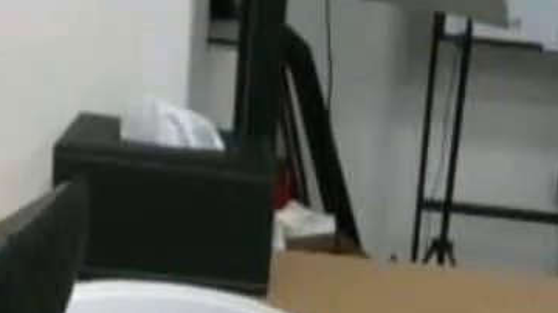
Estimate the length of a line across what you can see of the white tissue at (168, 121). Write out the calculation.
Actual size ≈ 8.9 cm
Edge pixels: (123, 116), (216, 128)
Size in the image = sqrt((216 - 123)^2 + (128 - 116)^2) = 94 px
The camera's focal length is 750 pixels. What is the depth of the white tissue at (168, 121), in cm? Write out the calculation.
Distance = focal length * actual size / size in the image = 750 * 8.9 / 94 = 71.0 cm
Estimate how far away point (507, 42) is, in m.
2.904
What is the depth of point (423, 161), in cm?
282.9
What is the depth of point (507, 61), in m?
3.141
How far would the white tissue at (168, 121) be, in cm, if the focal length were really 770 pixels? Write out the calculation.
Distance = focal length * actual size / size in the image = 770 * 8.9 / 94 = 72.9 cm
